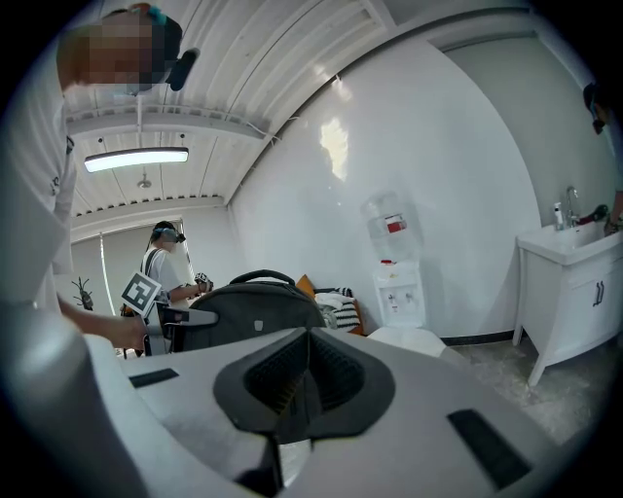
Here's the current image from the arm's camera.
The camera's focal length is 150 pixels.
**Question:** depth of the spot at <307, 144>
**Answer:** Roughly 1.38 metres

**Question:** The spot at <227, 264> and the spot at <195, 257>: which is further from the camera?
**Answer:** The spot at <227, 264>

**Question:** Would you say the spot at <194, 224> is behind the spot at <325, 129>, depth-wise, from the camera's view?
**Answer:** Yes

